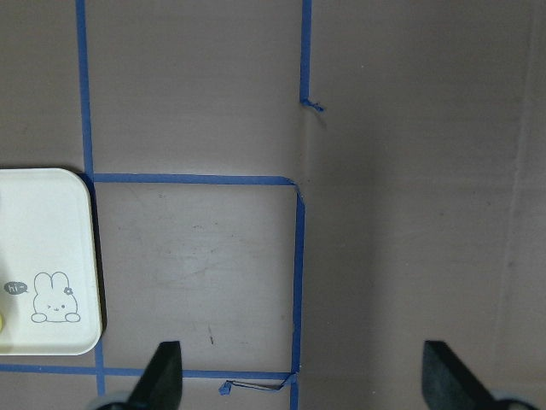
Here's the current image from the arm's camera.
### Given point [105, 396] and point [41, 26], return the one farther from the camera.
point [105, 396]

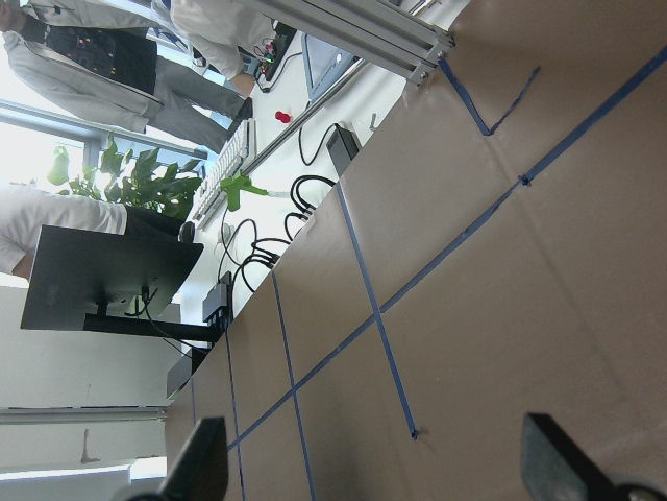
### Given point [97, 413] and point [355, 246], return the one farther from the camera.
point [97, 413]

